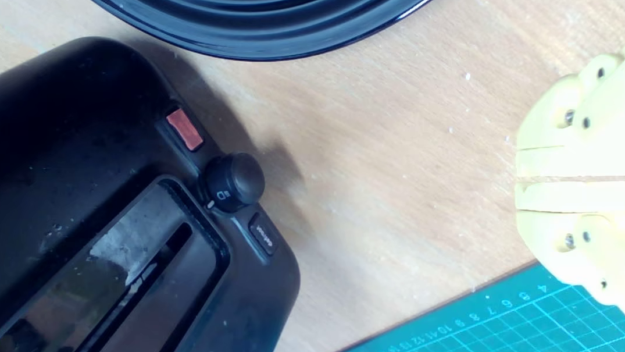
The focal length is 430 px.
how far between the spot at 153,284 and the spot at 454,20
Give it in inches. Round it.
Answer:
about 8 in
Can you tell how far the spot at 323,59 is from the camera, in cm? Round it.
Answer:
about 28 cm
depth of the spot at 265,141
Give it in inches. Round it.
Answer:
about 13 in
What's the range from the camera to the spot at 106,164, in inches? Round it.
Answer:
about 9 in
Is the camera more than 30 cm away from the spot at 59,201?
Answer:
no
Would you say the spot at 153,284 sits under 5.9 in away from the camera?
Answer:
no
